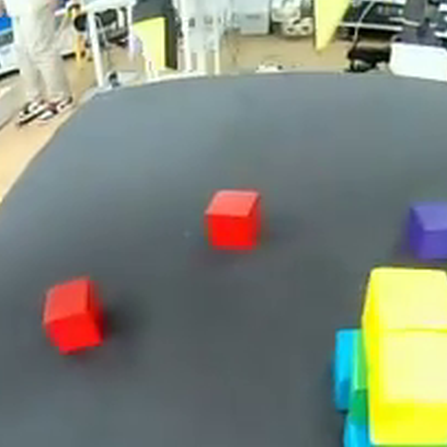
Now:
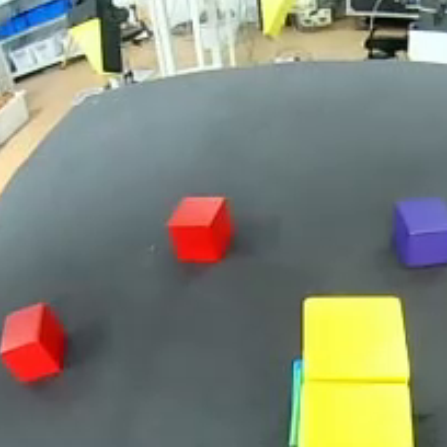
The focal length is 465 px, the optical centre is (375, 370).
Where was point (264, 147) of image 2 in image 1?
[280, 150]
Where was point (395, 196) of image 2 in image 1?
[407, 196]
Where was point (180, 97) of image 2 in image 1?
[193, 97]
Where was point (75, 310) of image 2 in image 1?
[110, 288]
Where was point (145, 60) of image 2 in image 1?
[129, 62]
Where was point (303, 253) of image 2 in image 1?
[327, 244]
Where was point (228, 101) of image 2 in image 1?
[241, 105]
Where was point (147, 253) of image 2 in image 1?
[179, 238]
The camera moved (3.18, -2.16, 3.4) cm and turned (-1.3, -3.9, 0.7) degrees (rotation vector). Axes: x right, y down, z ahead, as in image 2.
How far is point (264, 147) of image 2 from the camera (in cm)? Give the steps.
Match in image 1: (280, 150)
Lens distortion: too large to triangulate
Depth ≈ 35.7 cm
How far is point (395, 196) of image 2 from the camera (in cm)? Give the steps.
Match in image 1: (407, 196)
Lens distortion: too large to triangulate
Depth ≈ 32.1 cm
